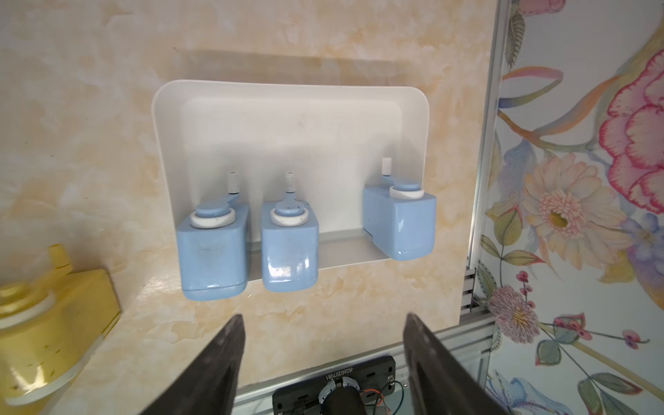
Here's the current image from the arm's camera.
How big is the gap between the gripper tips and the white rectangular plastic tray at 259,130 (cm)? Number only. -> 21.0
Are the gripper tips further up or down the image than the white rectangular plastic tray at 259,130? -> down
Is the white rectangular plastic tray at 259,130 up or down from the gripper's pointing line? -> up
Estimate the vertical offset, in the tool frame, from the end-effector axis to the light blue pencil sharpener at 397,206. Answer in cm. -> 2.1 down
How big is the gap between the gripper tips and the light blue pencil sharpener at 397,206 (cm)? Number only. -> 15.9
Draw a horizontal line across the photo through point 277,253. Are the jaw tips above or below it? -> below
